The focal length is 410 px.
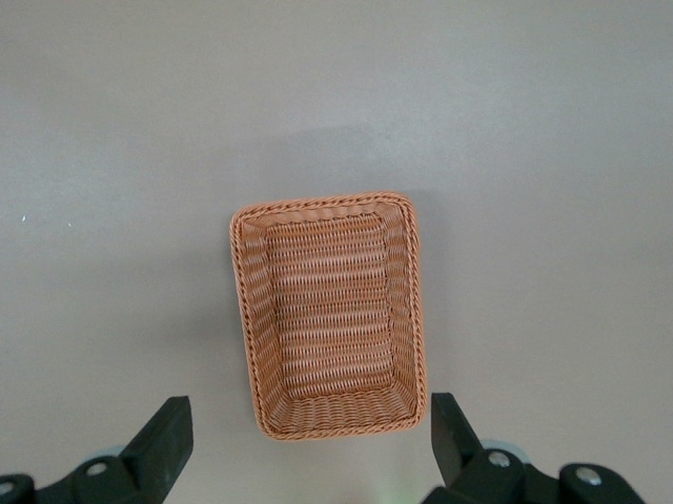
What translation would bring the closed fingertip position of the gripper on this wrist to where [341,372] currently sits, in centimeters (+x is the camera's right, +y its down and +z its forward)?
(1.4, 12.2, 46.0)

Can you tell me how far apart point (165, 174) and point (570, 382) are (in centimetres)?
68.6

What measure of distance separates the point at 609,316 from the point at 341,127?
0.491 meters

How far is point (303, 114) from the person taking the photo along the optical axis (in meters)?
0.563

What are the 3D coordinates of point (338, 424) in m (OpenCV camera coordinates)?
(-0.001, 0.241, 0.570)

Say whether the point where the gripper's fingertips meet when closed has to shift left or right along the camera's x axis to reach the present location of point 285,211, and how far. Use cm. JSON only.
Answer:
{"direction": "left", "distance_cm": 6.1}

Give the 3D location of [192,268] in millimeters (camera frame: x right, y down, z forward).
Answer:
(-216, 22, 600)

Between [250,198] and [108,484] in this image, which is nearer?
[108,484]

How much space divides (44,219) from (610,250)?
83.0 centimetres

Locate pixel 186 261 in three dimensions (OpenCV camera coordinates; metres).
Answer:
(-0.224, 0.012, 0.598)

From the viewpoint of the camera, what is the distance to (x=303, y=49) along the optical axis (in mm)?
547

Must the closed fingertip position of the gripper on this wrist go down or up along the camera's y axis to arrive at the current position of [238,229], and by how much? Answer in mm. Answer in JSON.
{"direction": "up", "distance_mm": 92}

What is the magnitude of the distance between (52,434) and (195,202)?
1.441 feet

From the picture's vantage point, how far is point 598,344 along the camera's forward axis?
61.9cm

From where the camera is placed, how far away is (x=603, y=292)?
60.5 cm

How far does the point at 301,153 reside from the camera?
57.2 centimetres

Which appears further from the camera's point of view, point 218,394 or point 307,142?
point 218,394

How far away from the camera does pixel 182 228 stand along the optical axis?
1.936ft

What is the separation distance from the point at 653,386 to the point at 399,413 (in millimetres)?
411

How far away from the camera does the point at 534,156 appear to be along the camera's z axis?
57.1 cm

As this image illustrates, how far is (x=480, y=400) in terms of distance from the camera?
63.4 centimetres

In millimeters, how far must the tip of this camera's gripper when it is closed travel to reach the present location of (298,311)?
447

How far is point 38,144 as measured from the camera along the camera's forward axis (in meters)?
0.569

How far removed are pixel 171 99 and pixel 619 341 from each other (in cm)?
75.1

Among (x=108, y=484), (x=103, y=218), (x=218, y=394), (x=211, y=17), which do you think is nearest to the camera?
(x=108, y=484)

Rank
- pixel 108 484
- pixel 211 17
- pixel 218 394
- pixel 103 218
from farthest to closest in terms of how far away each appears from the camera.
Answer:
1. pixel 218 394
2. pixel 103 218
3. pixel 211 17
4. pixel 108 484

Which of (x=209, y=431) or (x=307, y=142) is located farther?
(x=209, y=431)
